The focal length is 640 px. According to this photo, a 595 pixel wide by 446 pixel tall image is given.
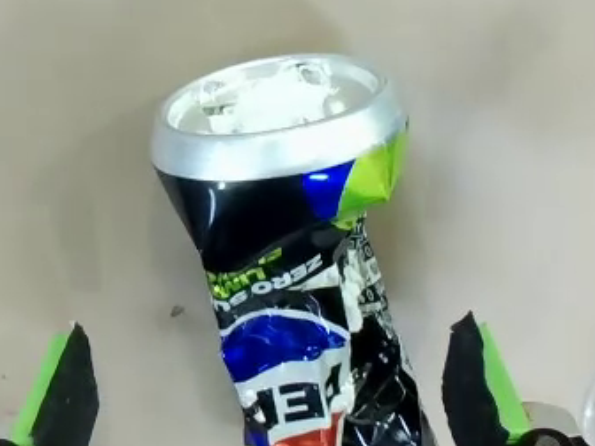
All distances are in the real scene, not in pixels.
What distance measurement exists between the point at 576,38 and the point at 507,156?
0.04 m

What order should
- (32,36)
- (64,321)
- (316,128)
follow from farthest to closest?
1. (64,321)
2. (32,36)
3. (316,128)

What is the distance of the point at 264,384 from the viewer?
0.420 ft

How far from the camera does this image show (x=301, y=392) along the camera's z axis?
12.8cm

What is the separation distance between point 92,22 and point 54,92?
1.9 cm

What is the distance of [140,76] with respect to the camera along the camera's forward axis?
0.14m

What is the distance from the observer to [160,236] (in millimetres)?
158

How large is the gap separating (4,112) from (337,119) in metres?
0.08

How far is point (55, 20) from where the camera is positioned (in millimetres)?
132

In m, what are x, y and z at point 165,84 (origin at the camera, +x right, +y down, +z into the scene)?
(-0.030, -0.032, 0.142)

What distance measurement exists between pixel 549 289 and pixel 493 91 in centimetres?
6.7

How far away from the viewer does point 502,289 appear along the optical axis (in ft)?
0.60

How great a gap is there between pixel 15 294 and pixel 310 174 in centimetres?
9.5

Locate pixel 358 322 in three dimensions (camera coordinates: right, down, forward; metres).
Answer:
(0.013, 0.020, 0.129)

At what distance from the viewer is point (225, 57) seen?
0.14m

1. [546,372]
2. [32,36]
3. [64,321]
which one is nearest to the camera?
[32,36]

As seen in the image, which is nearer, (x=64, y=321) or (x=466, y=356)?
(x=466, y=356)

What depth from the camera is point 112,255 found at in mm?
158

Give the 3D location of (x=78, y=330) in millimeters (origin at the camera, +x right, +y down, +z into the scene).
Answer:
(-47, 24, 133)

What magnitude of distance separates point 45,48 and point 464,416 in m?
0.12

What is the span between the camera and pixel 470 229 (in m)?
0.17

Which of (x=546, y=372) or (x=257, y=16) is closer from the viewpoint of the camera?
(x=257, y=16)

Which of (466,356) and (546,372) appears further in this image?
(546,372)
